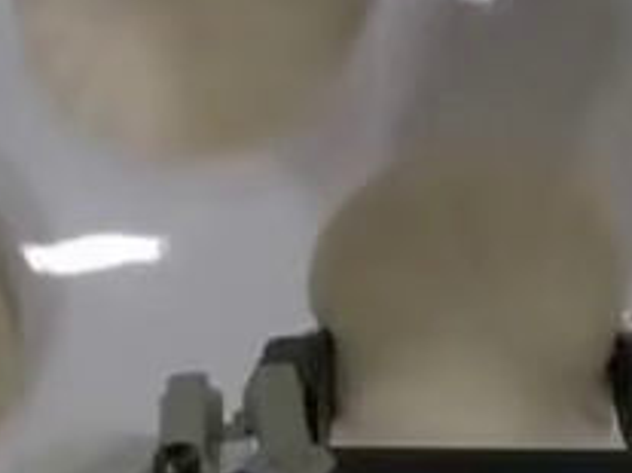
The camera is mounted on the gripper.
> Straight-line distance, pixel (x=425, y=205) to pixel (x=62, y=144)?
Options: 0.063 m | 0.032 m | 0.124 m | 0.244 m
0.124 m
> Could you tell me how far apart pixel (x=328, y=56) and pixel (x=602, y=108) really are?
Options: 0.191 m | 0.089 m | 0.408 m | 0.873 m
0.089 m
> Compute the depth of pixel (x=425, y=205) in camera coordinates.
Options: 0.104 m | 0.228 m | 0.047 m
0.228 m
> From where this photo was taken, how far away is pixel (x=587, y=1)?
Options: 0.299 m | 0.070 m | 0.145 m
0.299 m
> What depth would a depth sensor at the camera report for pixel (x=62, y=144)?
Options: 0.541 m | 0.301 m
0.301 m
